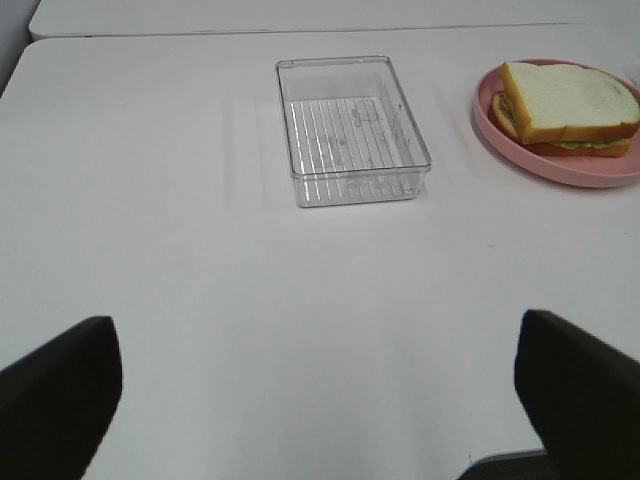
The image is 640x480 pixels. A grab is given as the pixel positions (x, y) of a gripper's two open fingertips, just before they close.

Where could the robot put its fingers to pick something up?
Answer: [[386, 143], [426, 138]]

